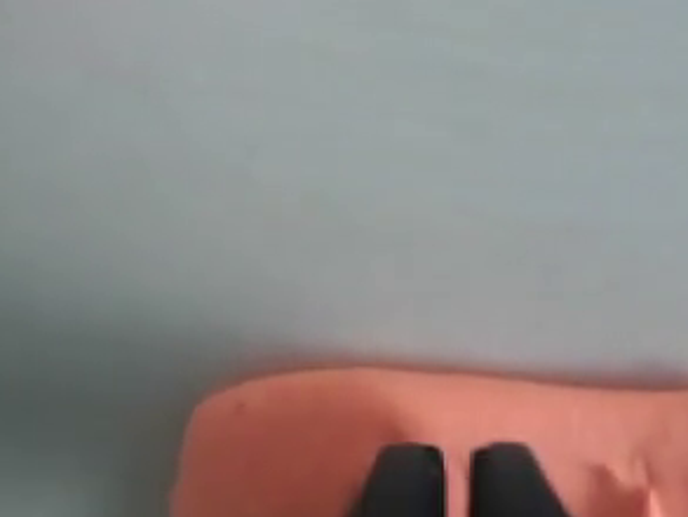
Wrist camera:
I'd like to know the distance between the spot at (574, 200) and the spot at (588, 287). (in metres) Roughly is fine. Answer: Roughly 0.01m in a straight line.
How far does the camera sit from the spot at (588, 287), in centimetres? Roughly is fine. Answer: I'd estimate 14cm.
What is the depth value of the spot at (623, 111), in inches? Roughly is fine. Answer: The spot at (623, 111) sits about 5in away.
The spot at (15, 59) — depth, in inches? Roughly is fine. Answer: The spot at (15, 59) sits about 5in away.
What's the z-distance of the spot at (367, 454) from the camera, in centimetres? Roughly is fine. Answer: 13cm or so.
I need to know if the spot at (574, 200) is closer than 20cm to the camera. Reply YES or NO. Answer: YES
